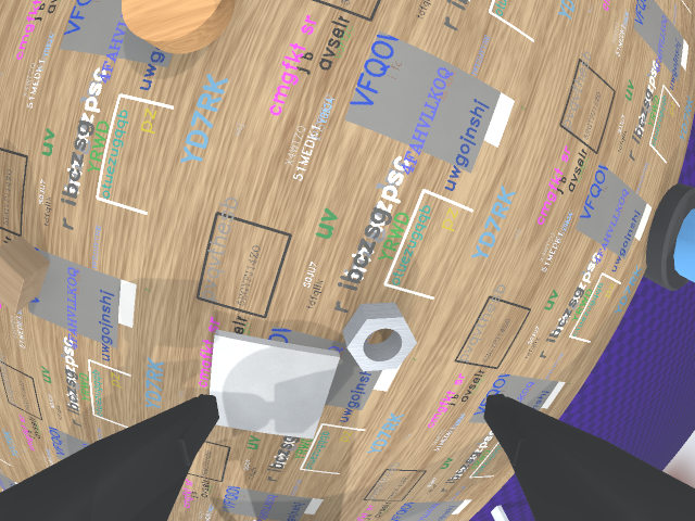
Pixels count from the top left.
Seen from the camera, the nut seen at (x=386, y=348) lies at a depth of 0.187 m.
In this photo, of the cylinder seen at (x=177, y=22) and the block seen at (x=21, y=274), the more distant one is the block.
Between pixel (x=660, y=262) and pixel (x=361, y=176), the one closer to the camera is pixel (x=361, y=176).
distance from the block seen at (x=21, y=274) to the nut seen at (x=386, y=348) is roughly 0.203 m
